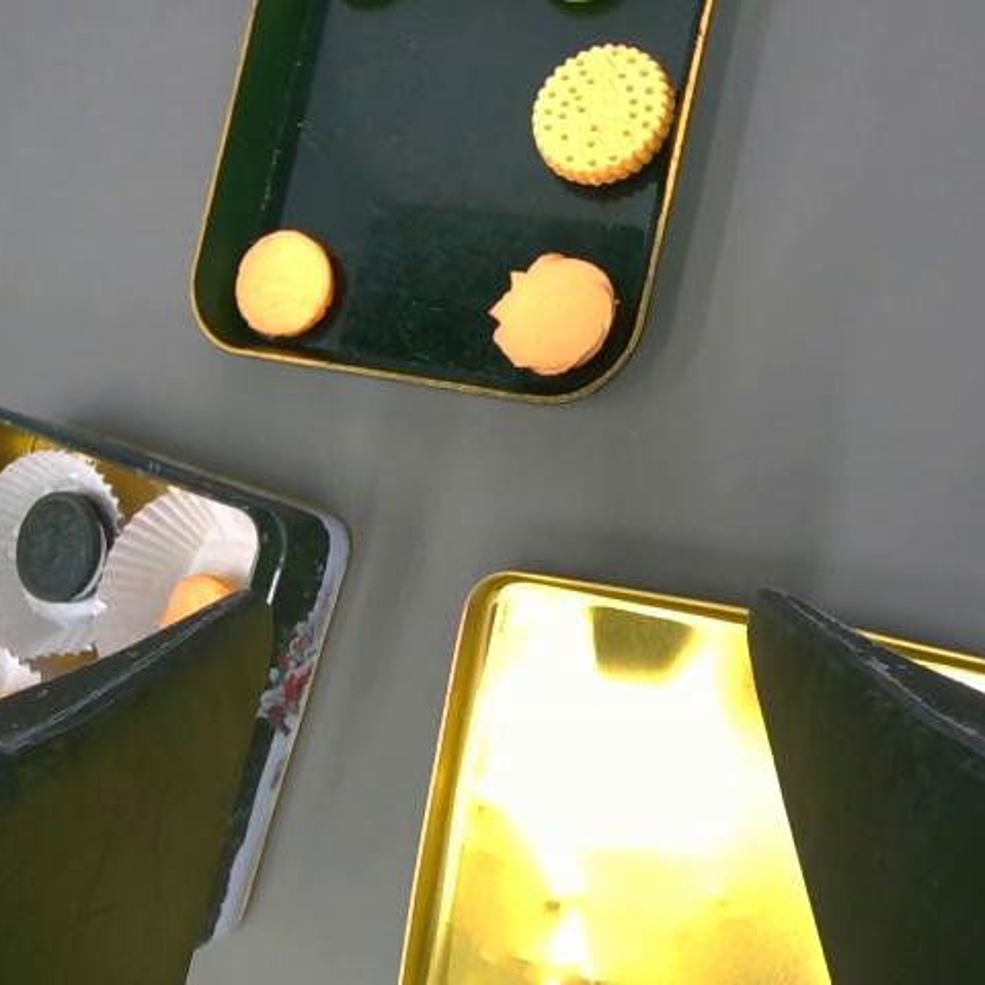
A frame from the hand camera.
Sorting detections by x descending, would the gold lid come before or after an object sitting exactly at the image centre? before
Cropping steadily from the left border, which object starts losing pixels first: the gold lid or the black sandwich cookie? the black sandwich cookie
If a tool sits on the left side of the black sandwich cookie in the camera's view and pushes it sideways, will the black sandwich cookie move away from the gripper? no
